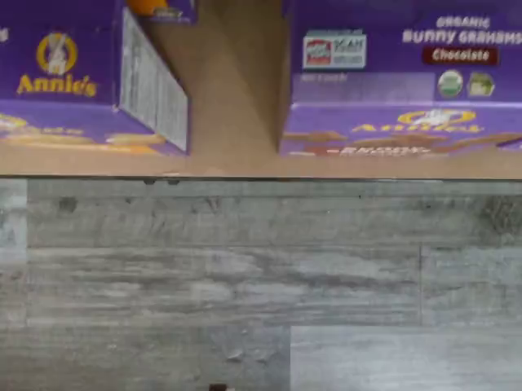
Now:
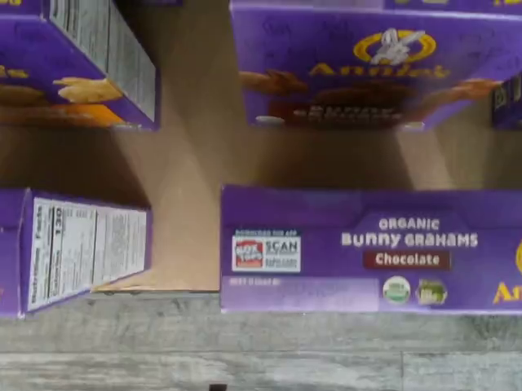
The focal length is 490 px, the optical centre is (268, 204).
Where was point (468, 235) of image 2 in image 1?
[514, 34]
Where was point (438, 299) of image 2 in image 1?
[486, 91]
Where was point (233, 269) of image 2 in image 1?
[304, 66]
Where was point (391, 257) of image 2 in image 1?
[447, 53]
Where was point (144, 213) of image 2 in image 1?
[186, 98]
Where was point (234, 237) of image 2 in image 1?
[305, 37]
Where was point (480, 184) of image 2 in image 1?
hidden
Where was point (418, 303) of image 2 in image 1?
[468, 95]
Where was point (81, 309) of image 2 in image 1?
[120, 207]
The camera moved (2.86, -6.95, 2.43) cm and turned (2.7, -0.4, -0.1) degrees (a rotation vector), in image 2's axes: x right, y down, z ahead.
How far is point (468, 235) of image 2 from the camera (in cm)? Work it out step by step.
Same point in image 1: (514, 34)
Lens distortion: small
With the camera's turn undone = (514, 34) rotated by (-2.7, 0.4, 0.1) degrees = (515, 59)
Parallax in y = 59 - 235 = -176 px
Pixels from centre = 59 - 204 = -145 px
Depth = (focal length × move down - pixels from centre × move ahead) / parallax = (490 × (-6.95) - (-145) × 2.43) / (-176) = (-3405.5 - (-352.35)) / (-176) = -3053.15 / (-176) = 17.3 cm
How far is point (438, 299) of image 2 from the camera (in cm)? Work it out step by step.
Same point in image 1: (486, 91)
Lens distortion: small
With the camera's turn undone = (486, 91) rotated by (-2.7, 0.4, 0.1) degrees = (488, 115)
Parallax in y = 115 - 299 = -184 px
Pixels from centre = 115 - 204 = -89 px
Depth = (focal length × move down - pixels from centre × move ahead) / parallax = (490 × (-6.95) - (-89) × 2.43) / (-184) = (-3405.5 - (-216.27)) / (-184) = -3189.23 / (-184) = 17.3 cm
